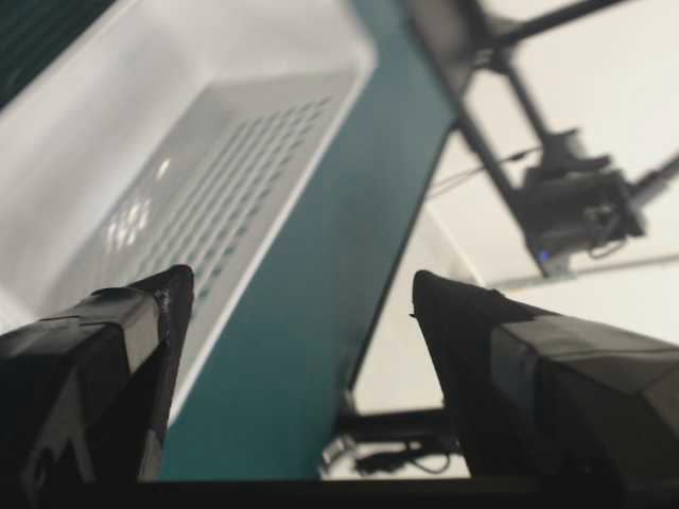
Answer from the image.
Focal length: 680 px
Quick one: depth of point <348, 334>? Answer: Somewhere near 60.7 cm.
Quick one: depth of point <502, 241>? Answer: Somewhere near 209.0 cm.
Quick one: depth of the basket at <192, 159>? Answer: Somewhere near 50.9 cm.
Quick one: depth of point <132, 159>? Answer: Somewhere near 46.7 cm.
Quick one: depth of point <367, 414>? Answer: Somewhere near 58.2 cm.
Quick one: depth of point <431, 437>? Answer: Somewhere near 53.8 cm.
